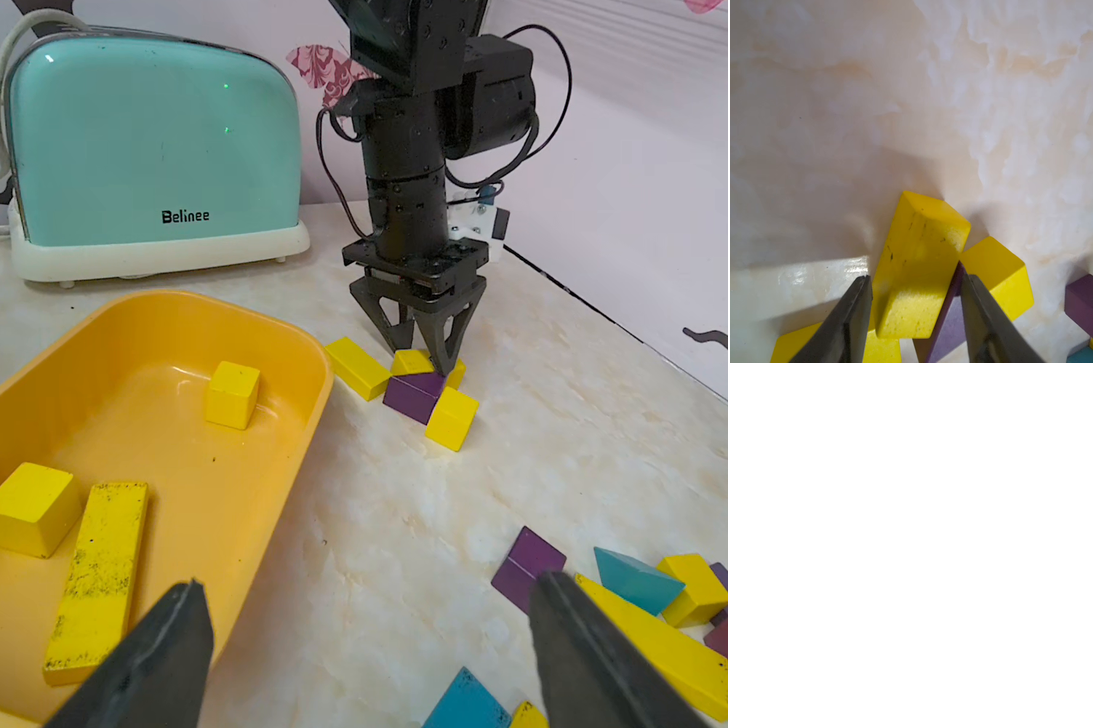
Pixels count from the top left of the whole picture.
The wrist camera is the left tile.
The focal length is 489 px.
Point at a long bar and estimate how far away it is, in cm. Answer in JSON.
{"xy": [656, 640], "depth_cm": 28.5}
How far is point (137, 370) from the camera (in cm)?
36.4
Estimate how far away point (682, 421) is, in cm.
48.7
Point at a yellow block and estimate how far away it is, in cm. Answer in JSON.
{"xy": [411, 362], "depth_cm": 41.7}
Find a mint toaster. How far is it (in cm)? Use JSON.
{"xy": [150, 143], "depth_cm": 41.3}
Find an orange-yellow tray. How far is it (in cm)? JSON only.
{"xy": [220, 497], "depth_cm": 30.7}
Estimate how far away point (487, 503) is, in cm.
35.3
